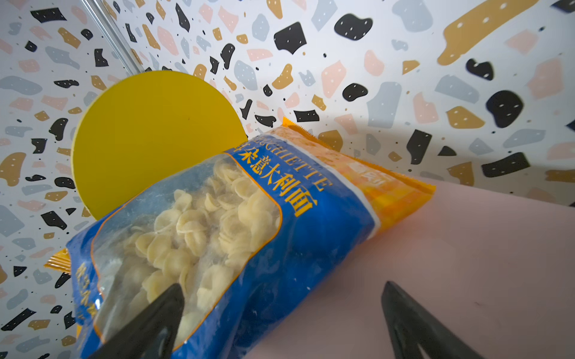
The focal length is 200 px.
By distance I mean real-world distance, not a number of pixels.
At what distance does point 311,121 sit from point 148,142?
276mm

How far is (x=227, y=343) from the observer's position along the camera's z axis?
10.4 centimetres

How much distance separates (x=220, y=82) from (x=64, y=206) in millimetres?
539

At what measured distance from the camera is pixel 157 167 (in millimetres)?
228

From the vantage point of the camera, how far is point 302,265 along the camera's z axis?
11.5 cm

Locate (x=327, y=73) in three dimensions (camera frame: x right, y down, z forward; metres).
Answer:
(0.071, -0.156, 0.321)

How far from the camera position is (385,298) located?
92 mm

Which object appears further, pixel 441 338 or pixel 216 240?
pixel 216 240

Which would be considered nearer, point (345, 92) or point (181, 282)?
point (181, 282)

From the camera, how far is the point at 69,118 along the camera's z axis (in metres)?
0.529

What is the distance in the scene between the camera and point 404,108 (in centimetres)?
29.0

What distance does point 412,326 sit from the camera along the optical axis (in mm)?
73

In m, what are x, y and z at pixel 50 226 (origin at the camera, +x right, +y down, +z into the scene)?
(-0.619, 0.120, 0.535)

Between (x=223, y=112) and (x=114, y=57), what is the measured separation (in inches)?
21.30

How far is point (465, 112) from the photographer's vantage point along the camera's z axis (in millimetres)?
255

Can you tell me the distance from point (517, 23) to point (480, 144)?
0.127m

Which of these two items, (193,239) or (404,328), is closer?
(404,328)

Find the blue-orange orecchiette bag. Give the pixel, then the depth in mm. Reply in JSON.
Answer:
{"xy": [218, 236], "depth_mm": 131}
